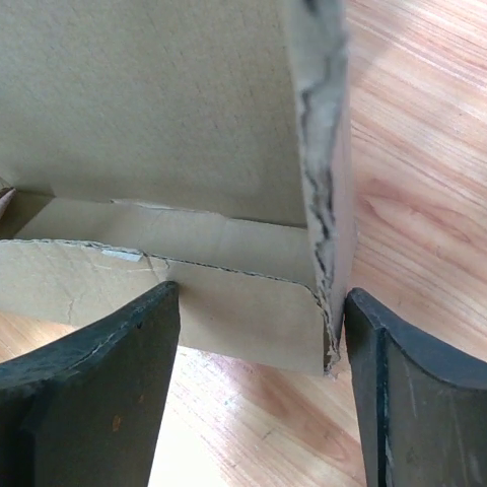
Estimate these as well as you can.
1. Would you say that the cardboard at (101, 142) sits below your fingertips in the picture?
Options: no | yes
no
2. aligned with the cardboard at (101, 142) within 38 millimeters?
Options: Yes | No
No
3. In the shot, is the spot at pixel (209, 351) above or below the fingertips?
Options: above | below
below
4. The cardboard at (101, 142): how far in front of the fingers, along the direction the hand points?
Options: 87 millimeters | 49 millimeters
49 millimeters
